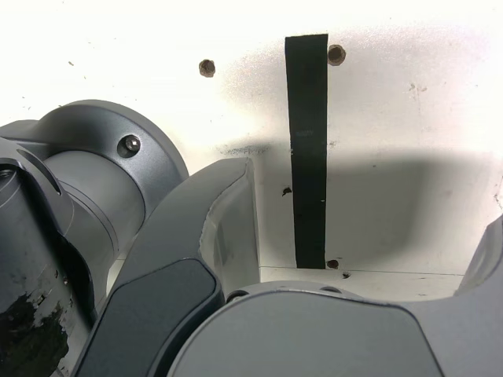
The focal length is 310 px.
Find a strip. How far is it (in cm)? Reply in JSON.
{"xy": [308, 150], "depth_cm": 17.3}
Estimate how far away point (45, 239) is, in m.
0.11
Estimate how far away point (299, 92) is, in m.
0.16
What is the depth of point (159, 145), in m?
0.17
